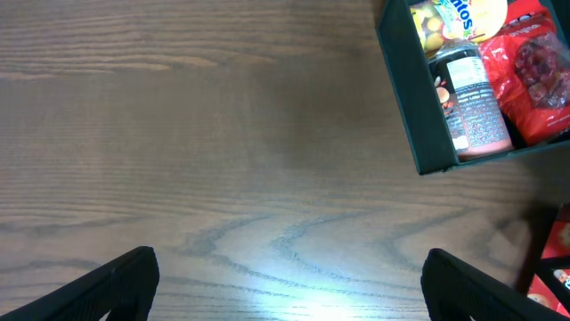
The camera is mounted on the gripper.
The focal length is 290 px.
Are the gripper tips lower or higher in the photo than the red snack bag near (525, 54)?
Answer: lower
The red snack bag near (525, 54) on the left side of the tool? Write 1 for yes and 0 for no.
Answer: 0
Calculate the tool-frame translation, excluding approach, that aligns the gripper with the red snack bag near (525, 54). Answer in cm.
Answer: right: 23.2cm and up: 4.2cm
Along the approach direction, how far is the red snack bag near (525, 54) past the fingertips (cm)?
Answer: 22.4cm
